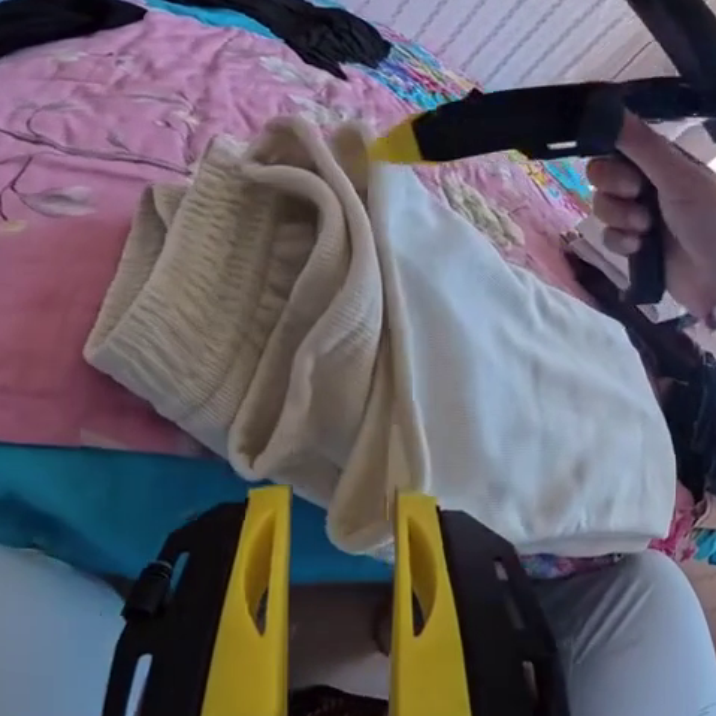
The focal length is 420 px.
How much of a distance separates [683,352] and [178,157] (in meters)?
0.771

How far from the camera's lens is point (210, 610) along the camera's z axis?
68 millimetres

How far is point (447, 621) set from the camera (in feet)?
0.226

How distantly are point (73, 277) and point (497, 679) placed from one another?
0.880 feet

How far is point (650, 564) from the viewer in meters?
0.383

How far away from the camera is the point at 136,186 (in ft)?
0.902

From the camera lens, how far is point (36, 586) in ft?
0.533

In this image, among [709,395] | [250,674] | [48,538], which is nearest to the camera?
[250,674]

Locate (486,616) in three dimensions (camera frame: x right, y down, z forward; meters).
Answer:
(0.026, 0.049, 0.070)

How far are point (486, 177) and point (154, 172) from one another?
1.932 feet

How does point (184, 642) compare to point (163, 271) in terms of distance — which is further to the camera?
point (163, 271)

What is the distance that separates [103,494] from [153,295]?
0.105 metres

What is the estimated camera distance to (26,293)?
0.196 m

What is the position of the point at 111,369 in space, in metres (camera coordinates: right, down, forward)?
(-0.114, 0.000, 0.179)

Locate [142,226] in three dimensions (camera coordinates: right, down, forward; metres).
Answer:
(-0.127, -0.087, 0.238)

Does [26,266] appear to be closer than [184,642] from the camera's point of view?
No

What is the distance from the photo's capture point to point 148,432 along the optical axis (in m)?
0.204

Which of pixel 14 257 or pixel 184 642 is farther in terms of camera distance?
pixel 14 257

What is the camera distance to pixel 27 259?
0.674ft

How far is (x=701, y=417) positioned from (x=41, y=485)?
32.60 inches

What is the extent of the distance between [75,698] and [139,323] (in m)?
0.193

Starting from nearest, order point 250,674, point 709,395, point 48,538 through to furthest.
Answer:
point 250,674, point 48,538, point 709,395

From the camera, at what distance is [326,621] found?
2.186 ft
